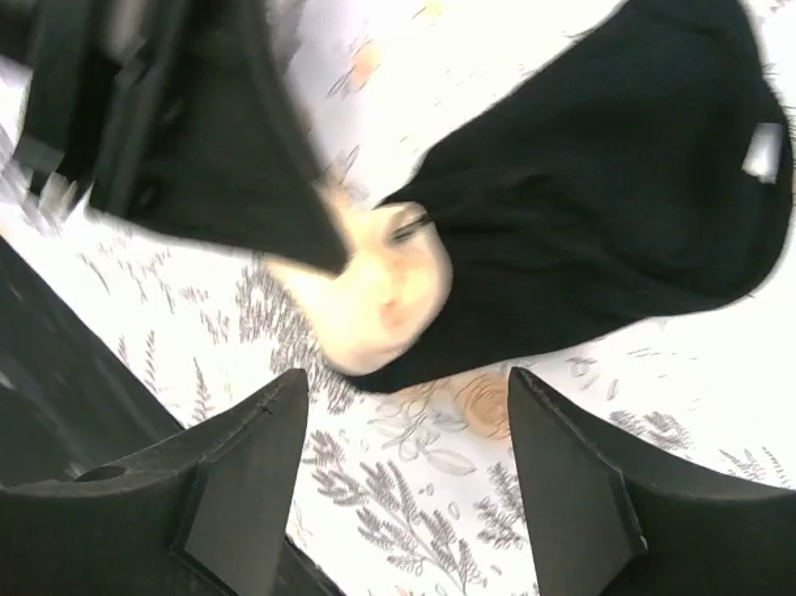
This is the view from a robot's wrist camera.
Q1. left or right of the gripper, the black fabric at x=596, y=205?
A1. Right

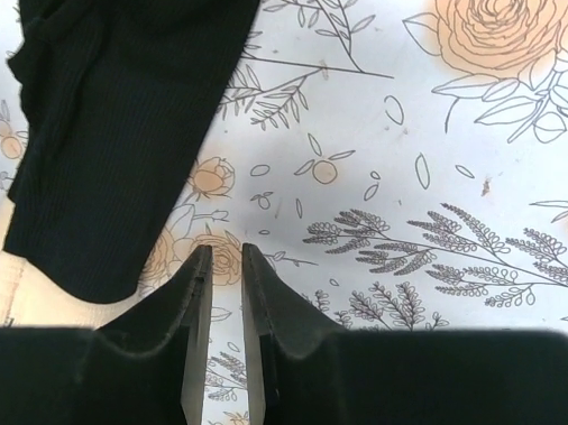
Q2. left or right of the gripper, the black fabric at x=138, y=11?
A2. Left

